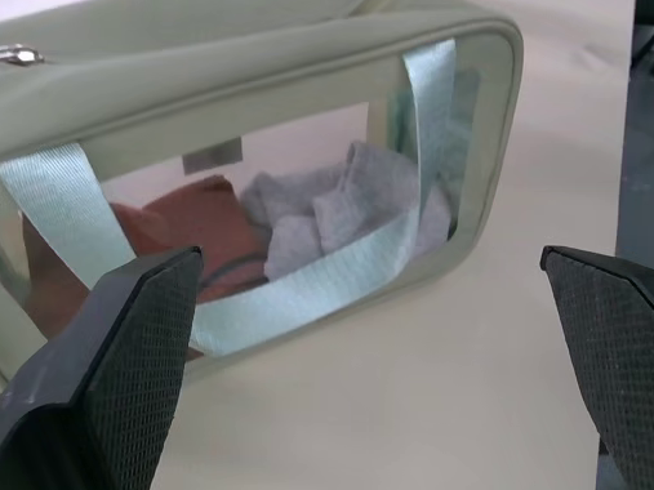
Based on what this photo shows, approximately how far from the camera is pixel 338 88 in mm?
183

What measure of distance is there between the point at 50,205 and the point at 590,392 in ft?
0.498

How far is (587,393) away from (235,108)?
0.442 feet

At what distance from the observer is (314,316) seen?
0.245m

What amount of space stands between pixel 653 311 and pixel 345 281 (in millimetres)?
177

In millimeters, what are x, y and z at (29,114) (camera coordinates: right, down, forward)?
(-91, -40, 153)

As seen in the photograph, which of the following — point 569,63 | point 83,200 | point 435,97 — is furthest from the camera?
point 569,63

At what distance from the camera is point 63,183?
6.09 inches

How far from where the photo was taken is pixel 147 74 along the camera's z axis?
16.3 cm

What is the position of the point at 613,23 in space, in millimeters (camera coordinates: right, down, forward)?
(320, -247, 551)

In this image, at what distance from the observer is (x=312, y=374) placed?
0.261 metres

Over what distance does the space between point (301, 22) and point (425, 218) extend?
114mm

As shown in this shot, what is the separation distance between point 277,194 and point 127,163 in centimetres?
14.3

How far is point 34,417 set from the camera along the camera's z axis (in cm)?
5.6

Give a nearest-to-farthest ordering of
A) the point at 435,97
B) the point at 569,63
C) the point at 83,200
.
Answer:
the point at 83,200
the point at 435,97
the point at 569,63

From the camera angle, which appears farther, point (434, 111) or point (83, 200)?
point (434, 111)

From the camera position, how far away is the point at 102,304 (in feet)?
0.234

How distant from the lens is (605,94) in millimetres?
443

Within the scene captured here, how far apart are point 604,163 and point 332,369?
26.9cm

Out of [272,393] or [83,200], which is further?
[272,393]

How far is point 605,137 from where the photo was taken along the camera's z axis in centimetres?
40.1

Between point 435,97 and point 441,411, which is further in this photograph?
point 441,411

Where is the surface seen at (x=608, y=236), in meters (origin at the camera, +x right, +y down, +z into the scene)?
(0.182, -0.005, 0.327)
